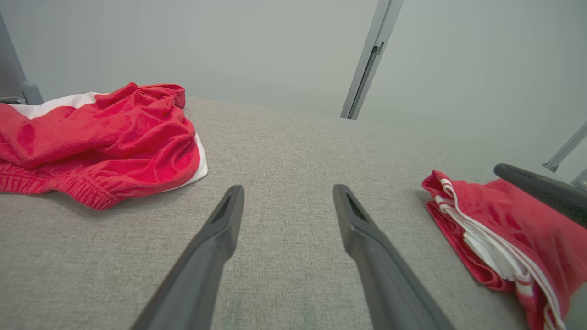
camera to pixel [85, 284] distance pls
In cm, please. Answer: 14.1 centimeters.
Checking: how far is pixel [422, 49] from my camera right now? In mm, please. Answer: It's roughly 685 millimeters from the lens.
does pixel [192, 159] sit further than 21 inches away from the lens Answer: no
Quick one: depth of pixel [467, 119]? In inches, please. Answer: Somewhere near 33.0 inches.
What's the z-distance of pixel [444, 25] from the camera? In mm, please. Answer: I'd estimate 646 millimeters.
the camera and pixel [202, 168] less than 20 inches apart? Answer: yes
